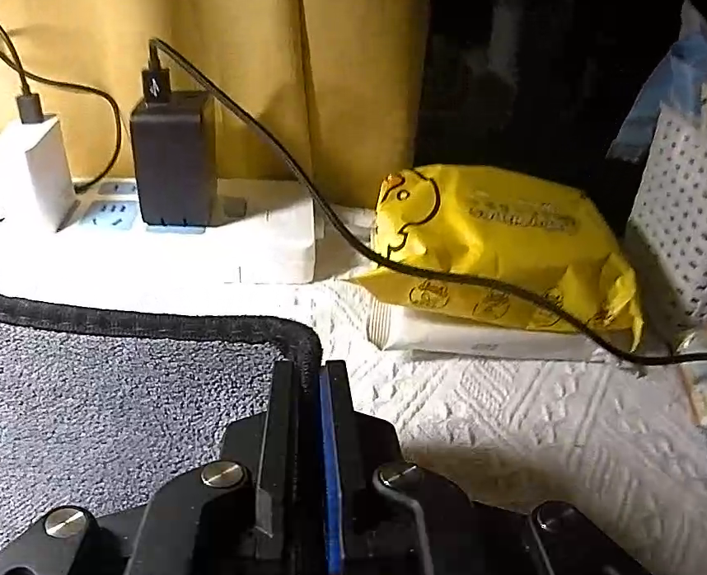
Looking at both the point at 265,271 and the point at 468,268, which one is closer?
the point at 468,268

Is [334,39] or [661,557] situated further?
[334,39]

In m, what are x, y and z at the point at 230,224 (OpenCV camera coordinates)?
(-0.068, -0.034, 0.272)

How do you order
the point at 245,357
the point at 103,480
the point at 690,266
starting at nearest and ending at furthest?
the point at 103,480 → the point at 245,357 → the point at 690,266

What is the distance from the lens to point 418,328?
235 millimetres

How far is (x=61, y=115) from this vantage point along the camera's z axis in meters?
0.285

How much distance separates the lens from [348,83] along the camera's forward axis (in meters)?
0.271

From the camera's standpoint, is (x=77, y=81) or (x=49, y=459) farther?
(x=77, y=81)

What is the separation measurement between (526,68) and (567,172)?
0.083 metres

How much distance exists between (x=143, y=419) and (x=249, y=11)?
0.215m

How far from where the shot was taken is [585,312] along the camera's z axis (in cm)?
21.7

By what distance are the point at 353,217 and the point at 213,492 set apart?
0.854 ft

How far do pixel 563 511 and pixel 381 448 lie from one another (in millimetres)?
36

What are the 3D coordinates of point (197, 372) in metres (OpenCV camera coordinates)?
(-0.043, 0.024, 0.137)

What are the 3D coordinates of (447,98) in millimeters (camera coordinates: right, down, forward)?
(59, -114, 293)

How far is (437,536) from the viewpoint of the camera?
6.7 centimetres

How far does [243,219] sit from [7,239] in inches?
6.15

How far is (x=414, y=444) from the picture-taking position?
0.673 ft

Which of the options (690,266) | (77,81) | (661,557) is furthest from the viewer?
(77,81)

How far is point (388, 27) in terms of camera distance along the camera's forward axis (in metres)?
0.245

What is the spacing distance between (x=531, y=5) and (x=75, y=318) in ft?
0.927

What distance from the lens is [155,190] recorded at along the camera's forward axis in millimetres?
247

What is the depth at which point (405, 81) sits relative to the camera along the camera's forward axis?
27.4cm
